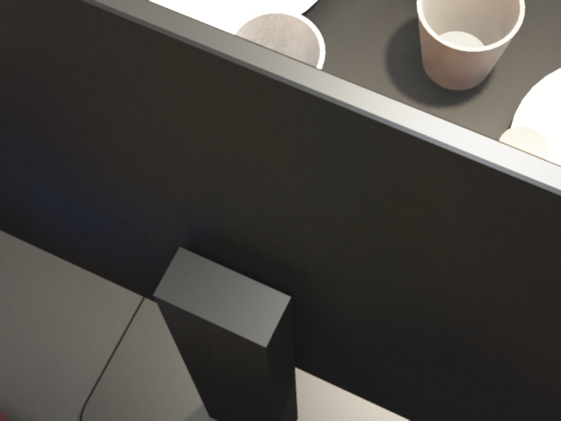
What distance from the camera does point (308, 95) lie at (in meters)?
0.27

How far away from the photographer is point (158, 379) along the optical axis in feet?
2.32

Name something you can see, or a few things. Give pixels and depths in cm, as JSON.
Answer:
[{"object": "cup", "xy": [465, 31], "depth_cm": 81.2}]

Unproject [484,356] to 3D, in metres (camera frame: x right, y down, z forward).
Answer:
(0.080, 0.057, 0.401)

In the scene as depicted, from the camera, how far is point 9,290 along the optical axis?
2.443 ft

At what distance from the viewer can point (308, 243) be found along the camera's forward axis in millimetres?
378

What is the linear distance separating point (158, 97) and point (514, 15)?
0.49 metres

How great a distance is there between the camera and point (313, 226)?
36.0 cm

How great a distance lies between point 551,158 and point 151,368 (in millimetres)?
335

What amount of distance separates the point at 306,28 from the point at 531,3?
0.22m

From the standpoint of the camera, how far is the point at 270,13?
0.72m

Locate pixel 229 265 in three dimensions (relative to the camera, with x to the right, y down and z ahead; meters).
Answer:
(-0.022, 0.024, 0.450)

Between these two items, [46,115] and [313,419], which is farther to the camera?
[313,419]

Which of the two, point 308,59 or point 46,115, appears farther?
point 308,59

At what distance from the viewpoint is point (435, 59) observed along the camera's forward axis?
0.76m

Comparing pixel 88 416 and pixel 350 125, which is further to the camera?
pixel 88 416

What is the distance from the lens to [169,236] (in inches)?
17.86

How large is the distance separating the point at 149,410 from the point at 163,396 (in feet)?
0.04
